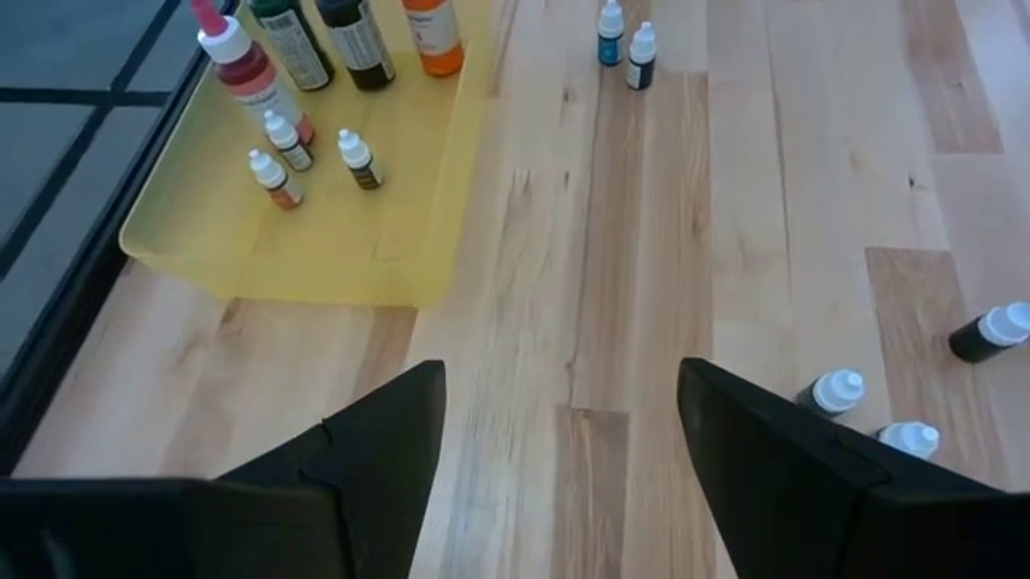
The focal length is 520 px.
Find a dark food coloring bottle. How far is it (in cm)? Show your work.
Position in the image: (995, 332)
Edge pixels: (984, 315), (1001, 352)
Size in the image = √((1001 − 984)² + (352 − 315)²) = 41 px
Physical size ≈ 2.0 cm
Distance from the camera = focal length × physical size / size in the image = 520 × 2.0 / 41 = 25.4 cm
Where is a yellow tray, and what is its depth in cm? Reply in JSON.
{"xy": [359, 248], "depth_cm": 34.8}
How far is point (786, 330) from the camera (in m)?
0.288
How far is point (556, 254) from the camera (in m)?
0.328
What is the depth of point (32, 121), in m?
1.794
